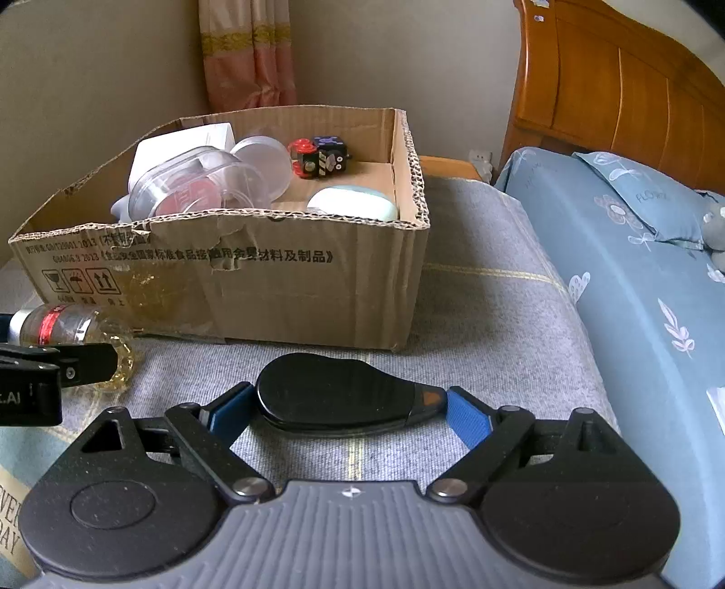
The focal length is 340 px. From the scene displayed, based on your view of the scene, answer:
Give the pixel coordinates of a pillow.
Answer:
[655,201]

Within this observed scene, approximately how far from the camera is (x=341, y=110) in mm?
296

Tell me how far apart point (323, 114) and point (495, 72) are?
0.944 metres

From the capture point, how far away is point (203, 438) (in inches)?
2.90

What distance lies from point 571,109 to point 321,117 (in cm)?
90.7

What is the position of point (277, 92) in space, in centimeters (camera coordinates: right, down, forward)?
(-20.2, -59.1, 75.6)

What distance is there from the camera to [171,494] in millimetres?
49

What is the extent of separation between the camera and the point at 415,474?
13.2 centimetres

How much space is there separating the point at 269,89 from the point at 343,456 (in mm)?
873

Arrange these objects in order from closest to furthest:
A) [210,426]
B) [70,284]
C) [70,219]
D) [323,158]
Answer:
[210,426] < [70,284] < [70,219] < [323,158]

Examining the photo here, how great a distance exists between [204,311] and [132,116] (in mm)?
635

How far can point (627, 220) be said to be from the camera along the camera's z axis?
56.6cm

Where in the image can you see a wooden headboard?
(612, 91)

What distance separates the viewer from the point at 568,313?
204mm

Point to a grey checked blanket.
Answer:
(490, 308)

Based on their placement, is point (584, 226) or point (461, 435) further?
point (584, 226)

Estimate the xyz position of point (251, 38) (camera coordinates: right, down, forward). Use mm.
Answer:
(-242, -651, 583)

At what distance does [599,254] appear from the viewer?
476 millimetres

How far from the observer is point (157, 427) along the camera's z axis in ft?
0.263

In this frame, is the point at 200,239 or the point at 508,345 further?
the point at 508,345

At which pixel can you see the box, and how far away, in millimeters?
(271, 290), 144 millimeters
